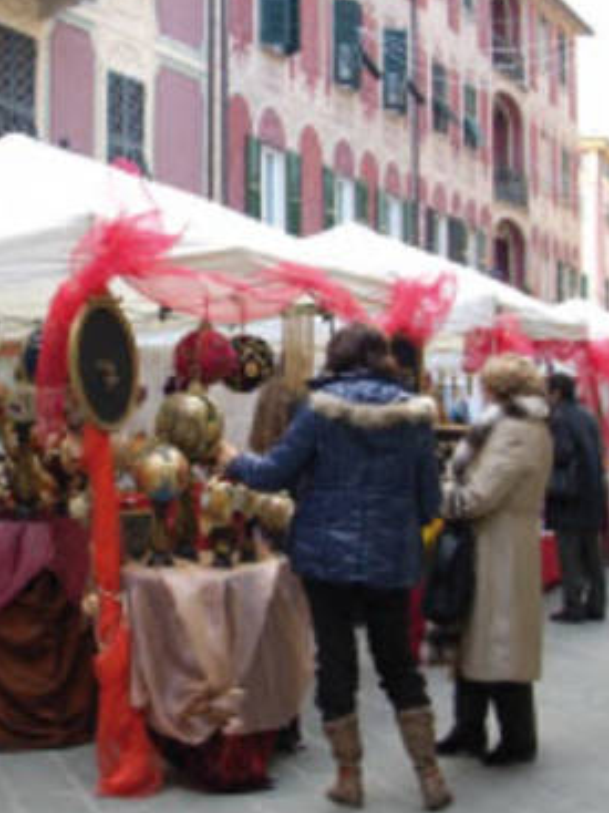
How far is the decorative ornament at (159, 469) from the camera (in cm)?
531.2
